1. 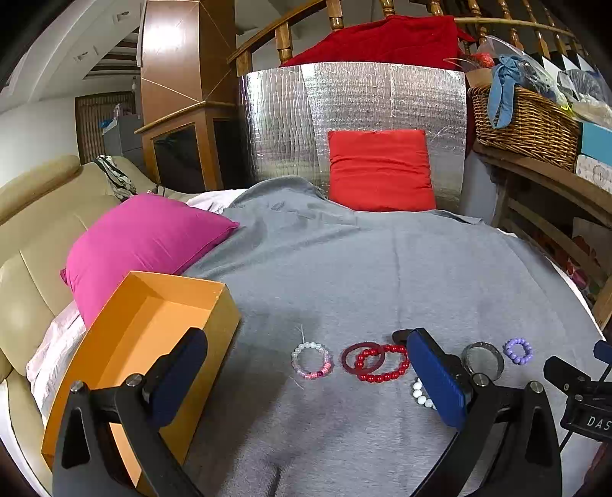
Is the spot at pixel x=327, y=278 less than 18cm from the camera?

No.

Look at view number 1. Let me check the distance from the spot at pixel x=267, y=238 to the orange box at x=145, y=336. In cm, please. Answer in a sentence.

They're about 35.7cm apart.

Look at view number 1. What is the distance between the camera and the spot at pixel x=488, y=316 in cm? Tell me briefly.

About 27.3cm.

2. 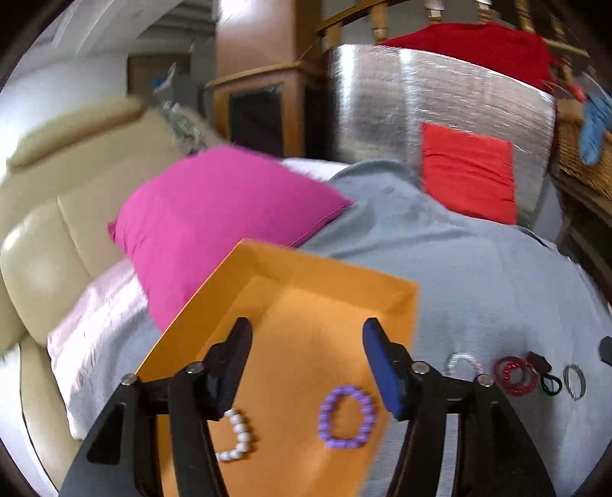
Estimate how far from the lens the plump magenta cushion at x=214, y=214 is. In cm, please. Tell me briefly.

31.0cm.

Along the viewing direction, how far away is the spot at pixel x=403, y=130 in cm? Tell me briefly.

Looks like 83.2cm.

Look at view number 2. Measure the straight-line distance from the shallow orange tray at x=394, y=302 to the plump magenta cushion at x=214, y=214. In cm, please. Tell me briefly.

Just about 25.6cm.

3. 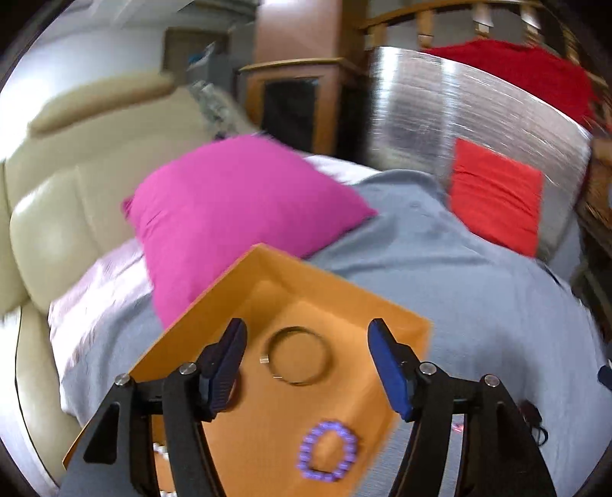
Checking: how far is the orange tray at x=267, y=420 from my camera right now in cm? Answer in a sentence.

It's 17.1cm away.

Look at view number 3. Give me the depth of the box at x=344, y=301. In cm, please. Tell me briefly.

Roughly 23.3cm.

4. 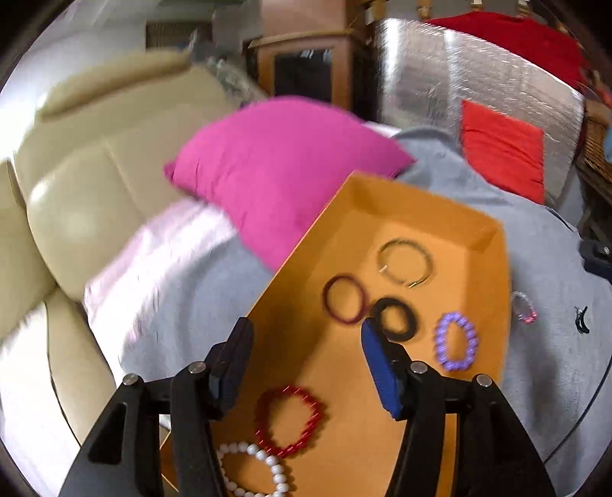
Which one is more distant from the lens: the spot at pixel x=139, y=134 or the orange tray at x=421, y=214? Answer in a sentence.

The spot at pixel x=139, y=134 lies farther out.

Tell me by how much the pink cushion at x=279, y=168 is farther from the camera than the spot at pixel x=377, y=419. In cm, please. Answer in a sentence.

My estimate is 14.5cm.

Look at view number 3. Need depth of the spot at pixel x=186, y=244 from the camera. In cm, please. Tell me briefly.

Roughly 25.8cm.

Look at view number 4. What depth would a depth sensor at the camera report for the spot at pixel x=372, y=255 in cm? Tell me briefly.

About 27.7cm from the camera.

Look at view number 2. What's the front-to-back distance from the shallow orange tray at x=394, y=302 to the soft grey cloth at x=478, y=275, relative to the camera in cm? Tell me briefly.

Approximately 11.1cm.

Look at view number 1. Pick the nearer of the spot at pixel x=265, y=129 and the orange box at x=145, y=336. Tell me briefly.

the orange box at x=145, y=336

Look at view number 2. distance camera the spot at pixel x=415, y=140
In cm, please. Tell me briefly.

Looks like 83.3cm.

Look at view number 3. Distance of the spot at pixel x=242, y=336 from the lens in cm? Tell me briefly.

Close to 10.2cm.

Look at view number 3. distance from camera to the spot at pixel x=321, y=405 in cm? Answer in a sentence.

It's roughly 18.6cm from the lens.

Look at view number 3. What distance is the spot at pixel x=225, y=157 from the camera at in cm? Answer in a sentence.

I'd say 38.6cm.

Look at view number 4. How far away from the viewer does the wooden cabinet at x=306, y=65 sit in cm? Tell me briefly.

Maybe 74.4cm.

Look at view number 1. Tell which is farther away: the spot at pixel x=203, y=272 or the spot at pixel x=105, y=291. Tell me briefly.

Probably the spot at pixel x=203, y=272.

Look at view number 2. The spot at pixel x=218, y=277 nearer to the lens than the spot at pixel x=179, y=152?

Yes.

